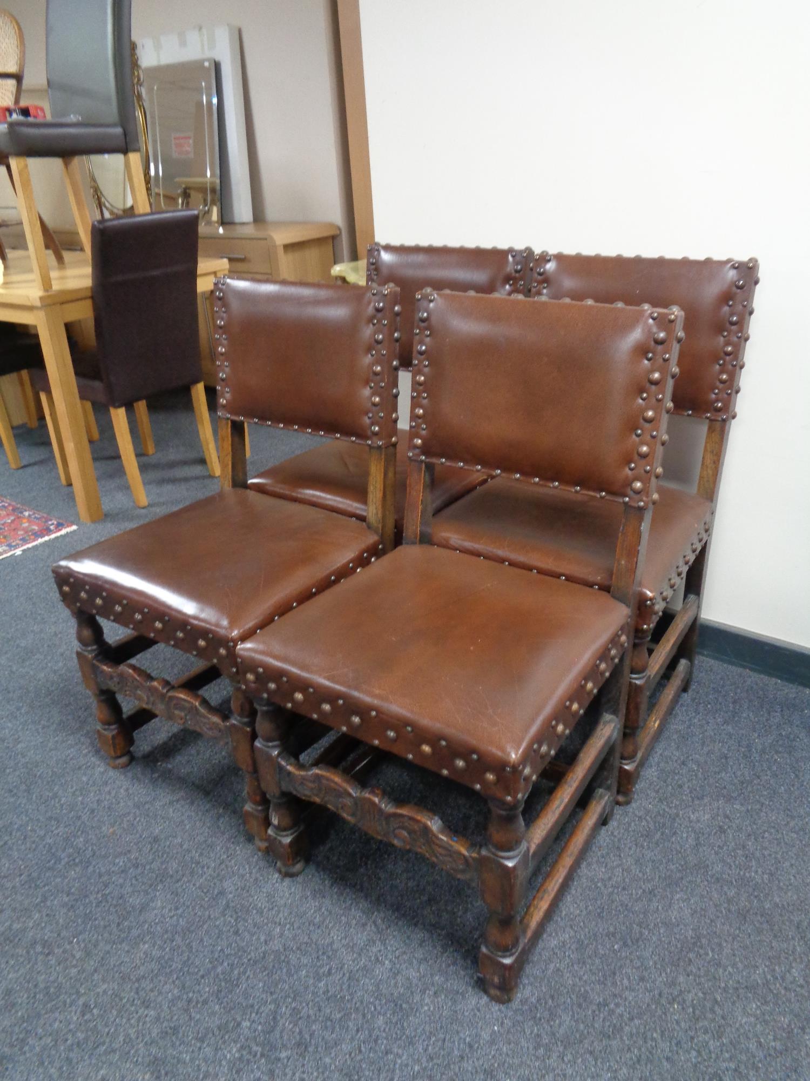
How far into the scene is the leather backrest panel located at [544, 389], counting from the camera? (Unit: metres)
1.716 metres
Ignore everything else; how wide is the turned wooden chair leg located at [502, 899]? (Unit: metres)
0.058 metres
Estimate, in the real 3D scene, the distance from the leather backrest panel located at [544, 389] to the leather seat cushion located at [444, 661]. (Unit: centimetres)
47.9 centimetres
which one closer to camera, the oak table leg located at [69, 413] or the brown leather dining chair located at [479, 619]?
The brown leather dining chair
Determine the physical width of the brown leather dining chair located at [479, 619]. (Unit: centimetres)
48.1 centimetres
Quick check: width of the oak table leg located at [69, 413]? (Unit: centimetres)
7.2 centimetres
